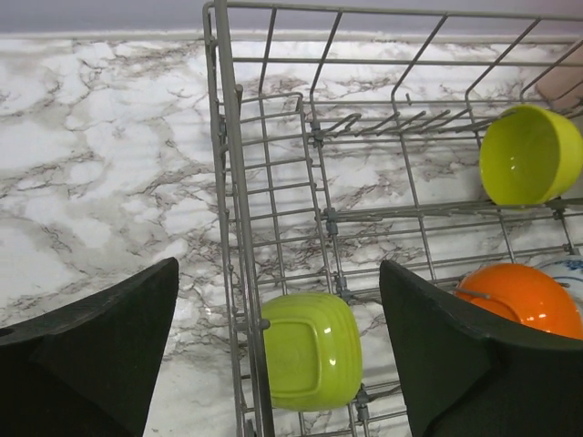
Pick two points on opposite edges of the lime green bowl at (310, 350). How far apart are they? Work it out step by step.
Physical size ≈ 9.4 cm
Opposite edges: (306, 293), (320, 411)
Size in the image = √((320 - 306)² + (411 - 293)²) = 119 px
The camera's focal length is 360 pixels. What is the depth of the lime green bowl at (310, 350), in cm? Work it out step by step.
Depth = focal length · physical size / size in the image = 360 · 9.4 / 119 = 28.4 cm
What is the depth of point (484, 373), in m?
0.067
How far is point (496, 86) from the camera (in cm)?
55.2
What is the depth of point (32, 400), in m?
0.067
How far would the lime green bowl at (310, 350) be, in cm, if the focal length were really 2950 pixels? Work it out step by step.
Depth = focal length · physical size / size in the image = 2950 · 9.4 / 119 = 233.0 cm
